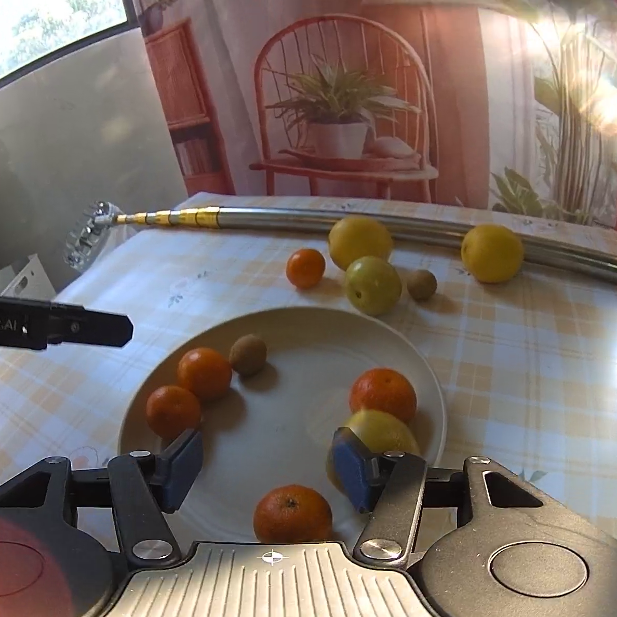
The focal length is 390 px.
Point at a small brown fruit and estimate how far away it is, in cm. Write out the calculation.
Pixel: (249, 353)
Endpoints: (234, 370), (263, 341)
Span in pixels = sqrt((263 - 234)^2 + (370 - 341)^2) = 41 px
True span ≈ 2.9 cm
Distance from the camera = focal length * true span / span in pixels = 390 * 2.9 / 41 = 27.6 cm
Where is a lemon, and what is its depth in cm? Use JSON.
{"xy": [492, 250], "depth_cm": 29.0}
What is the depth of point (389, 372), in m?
0.219
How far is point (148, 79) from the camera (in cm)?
101.6
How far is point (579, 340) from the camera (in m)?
0.240
